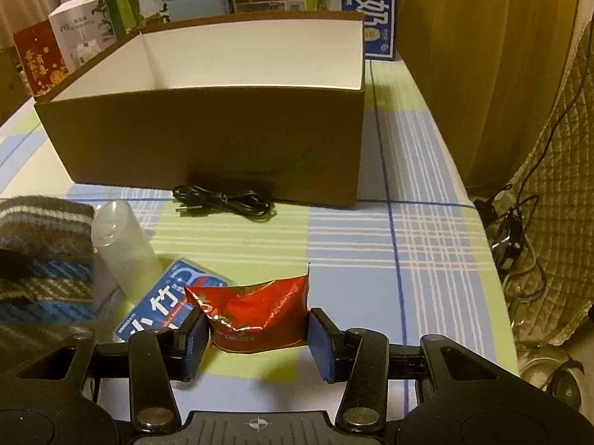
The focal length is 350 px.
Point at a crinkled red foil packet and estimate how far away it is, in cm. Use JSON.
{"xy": [259, 313], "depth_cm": 13.0}
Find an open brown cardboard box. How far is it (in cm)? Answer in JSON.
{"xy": [212, 141], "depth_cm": 29.7}
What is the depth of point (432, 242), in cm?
28.0
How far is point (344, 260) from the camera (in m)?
0.281
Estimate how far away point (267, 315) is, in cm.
12.9
